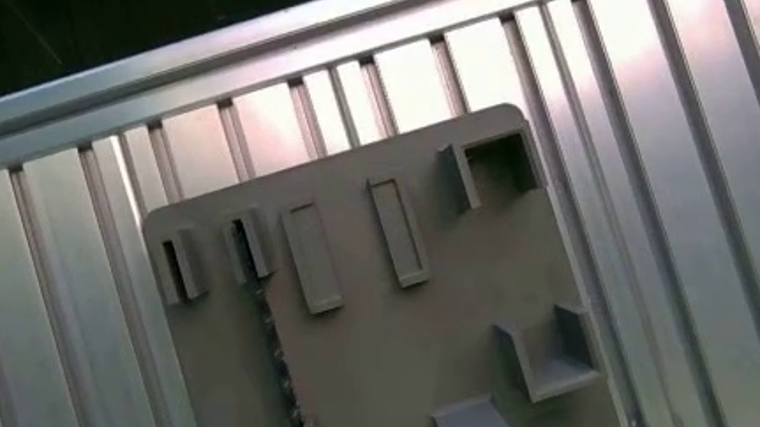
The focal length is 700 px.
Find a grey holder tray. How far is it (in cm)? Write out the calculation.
Position in the image: (409, 263)
Edges: (202, 426), (582, 311)
Span in pixels = sqrt((582 - 202)^2 + (426 - 311)^2) = 397 px
Real span ≈ 20.0 cm
Distance from the camera = focal length * real span / span in pixels = 700 * 20.0 / 397 = 35.3 cm
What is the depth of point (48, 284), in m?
0.374
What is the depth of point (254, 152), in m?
0.373
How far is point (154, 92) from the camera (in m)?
0.378
